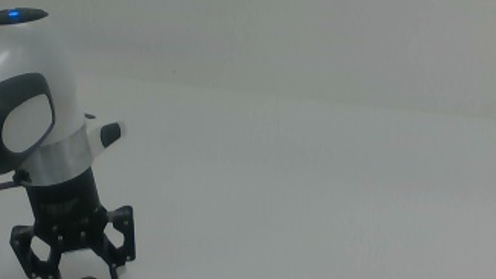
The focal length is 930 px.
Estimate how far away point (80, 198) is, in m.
0.982
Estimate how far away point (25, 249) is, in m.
1.031
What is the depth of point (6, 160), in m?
0.860
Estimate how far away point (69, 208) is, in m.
0.980
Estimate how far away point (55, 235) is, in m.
1.016
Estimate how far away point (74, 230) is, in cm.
102.3
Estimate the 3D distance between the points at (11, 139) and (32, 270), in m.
0.242
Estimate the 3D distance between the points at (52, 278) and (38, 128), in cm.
24.0
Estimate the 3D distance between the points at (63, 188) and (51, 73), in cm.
13.0
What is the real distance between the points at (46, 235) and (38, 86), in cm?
21.3
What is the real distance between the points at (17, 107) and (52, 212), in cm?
16.9
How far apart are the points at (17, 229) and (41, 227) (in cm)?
3.5
